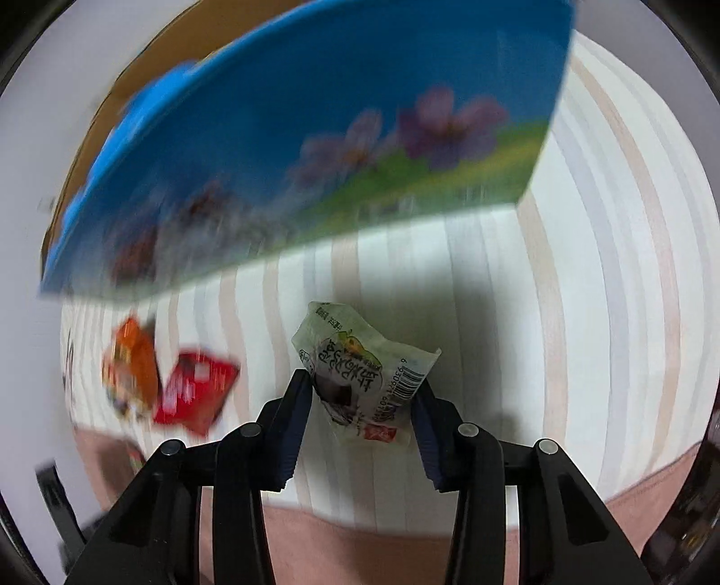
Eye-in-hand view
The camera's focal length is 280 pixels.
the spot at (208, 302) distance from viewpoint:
173mm.
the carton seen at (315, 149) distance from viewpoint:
71mm.
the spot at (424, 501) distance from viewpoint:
117mm.
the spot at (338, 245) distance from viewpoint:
144mm.
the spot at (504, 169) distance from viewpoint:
87mm.
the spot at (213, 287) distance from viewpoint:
172mm.
